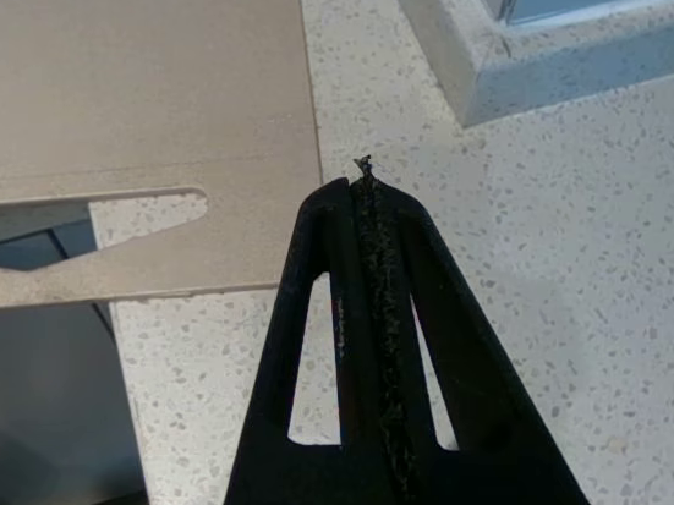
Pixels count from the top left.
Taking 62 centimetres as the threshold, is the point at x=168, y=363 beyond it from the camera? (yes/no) no
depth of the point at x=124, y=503 ~106.6 centimetres
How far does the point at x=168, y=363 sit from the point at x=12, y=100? ~15.1 centimetres
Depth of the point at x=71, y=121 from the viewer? ~35.4 centimetres
